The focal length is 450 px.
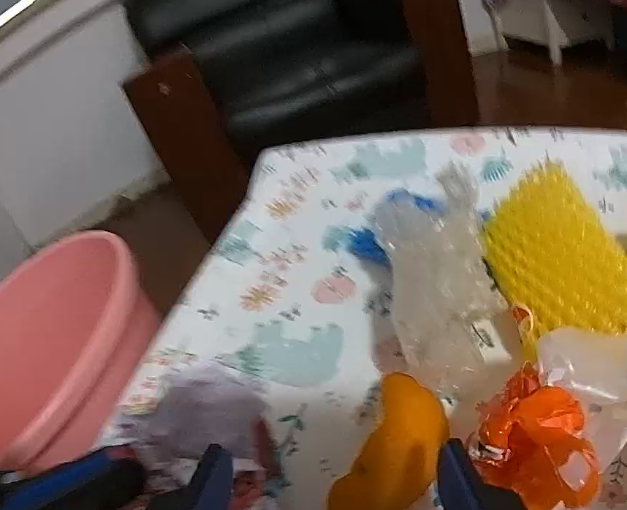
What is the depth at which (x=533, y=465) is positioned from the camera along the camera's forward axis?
10.1cm

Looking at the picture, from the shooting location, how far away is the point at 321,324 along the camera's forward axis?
224 millimetres

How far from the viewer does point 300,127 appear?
1.120m

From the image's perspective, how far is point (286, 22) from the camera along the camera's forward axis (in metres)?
1.376

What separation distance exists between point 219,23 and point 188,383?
1.515m

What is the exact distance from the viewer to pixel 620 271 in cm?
13.4

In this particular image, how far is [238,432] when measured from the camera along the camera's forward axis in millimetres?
143

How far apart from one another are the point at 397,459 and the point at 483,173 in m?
0.203

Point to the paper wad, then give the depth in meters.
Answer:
(214, 415), 0.144 meters

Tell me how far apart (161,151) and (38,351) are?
2.600 ft

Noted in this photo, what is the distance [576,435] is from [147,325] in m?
0.237

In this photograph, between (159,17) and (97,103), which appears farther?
(97,103)

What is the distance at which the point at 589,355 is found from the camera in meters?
0.113

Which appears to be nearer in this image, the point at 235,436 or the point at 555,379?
the point at 555,379

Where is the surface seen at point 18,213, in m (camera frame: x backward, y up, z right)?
(-1.665, 0.238, -1.281)

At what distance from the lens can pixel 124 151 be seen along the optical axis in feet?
5.688

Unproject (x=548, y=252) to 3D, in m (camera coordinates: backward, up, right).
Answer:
(-0.158, 0.004, 0.090)
